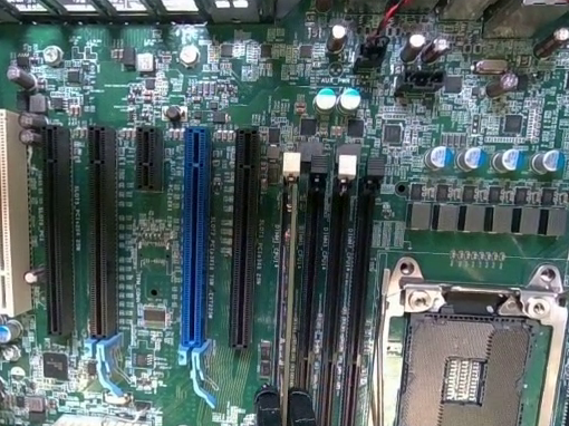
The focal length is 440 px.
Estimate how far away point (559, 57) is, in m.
0.166
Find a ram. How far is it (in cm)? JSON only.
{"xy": [287, 278], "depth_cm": 18.6}
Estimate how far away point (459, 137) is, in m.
0.173
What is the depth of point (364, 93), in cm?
17.4
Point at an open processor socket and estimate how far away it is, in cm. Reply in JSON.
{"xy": [461, 378], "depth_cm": 18.6}
